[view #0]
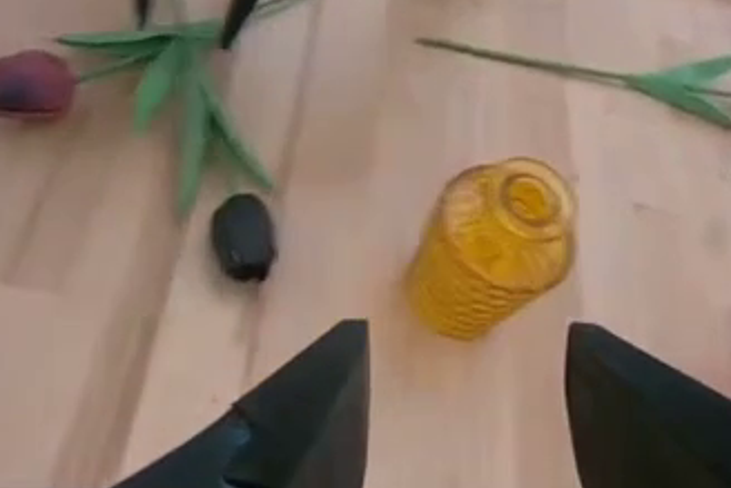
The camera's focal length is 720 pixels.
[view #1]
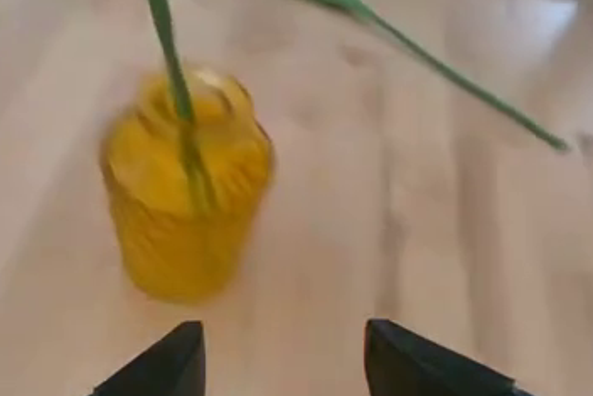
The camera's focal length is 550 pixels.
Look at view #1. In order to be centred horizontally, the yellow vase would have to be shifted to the right.
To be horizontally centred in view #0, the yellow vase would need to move left.
